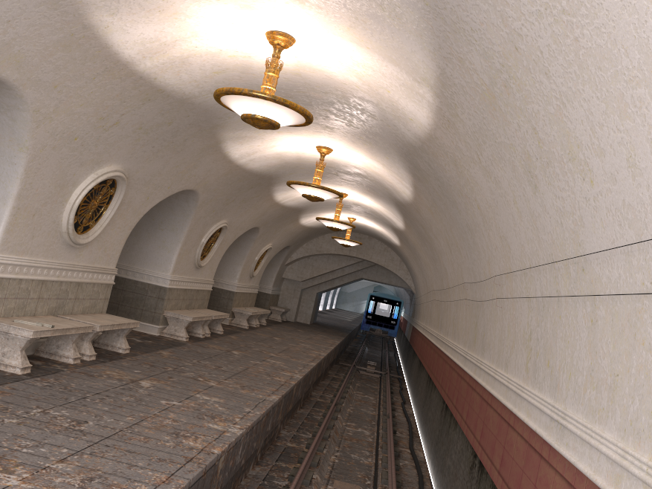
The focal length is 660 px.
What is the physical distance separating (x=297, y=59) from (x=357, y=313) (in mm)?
55395

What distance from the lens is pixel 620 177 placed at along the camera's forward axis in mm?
3125

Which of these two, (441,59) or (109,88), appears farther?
(109,88)

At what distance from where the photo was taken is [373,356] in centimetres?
3279

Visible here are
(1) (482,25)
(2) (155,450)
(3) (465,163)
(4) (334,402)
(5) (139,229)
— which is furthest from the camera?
(4) (334,402)

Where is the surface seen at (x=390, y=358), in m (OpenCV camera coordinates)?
(3.18, 5.60, 32.24)

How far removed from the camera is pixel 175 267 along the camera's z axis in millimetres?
13456

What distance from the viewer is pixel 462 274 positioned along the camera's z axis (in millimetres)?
9839

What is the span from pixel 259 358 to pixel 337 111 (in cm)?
611

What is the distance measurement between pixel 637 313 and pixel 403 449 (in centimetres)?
1002

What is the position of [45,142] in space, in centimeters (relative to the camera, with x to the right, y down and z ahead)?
(-304, -111, 727)

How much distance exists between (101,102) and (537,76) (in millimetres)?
5286

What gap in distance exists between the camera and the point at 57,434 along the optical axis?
5.51 m

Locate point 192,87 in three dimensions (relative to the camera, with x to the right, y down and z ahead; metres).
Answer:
(-1.62, -1.91, 8.06)

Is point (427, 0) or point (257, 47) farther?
point (257, 47)

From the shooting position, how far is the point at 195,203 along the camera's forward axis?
12.7 m

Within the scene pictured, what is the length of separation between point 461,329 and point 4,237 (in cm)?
649

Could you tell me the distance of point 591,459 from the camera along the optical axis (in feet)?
11.6

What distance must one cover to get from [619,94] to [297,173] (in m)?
11.3

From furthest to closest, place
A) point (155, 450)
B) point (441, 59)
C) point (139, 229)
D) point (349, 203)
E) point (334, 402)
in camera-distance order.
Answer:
point (349, 203) > point (334, 402) > point (139, 229) > point (155, 450) > point (441, 59)

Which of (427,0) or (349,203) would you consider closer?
(427,0)

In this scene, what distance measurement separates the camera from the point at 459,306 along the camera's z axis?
35.3 feet

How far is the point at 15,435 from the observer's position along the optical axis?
17.2ft
